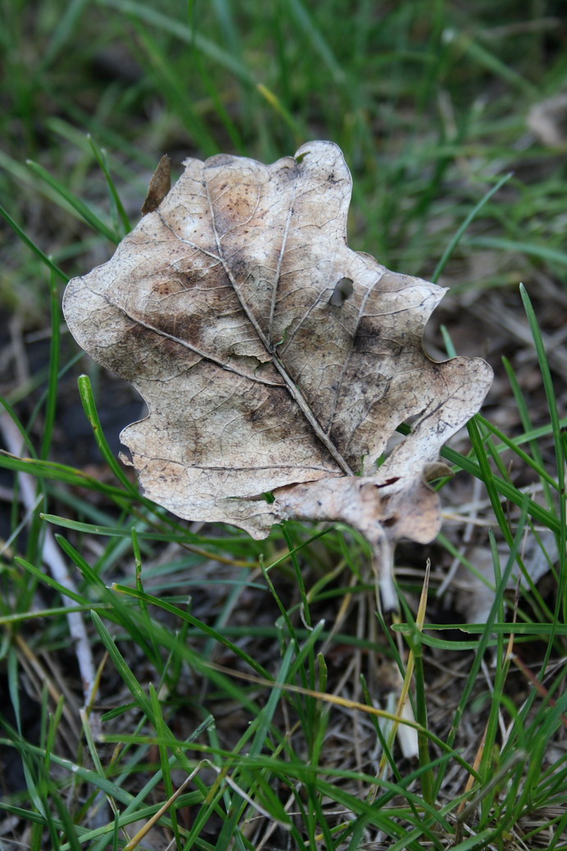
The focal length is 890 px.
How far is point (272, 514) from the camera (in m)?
0.132
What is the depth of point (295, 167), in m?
0.150
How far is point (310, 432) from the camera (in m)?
0.143
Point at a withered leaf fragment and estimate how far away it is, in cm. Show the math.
Pixel: (275, 355)
Opposite edges: (159, 206), (422, 539)
Apparent size = √((422 − 159)² + (539 − 206)²) = 424 px
True size ≈ 6.8 cm
Distance = focal length × true size ÷ apparent size = 890 × 6.8 ÷ 424 = 14.3 cm
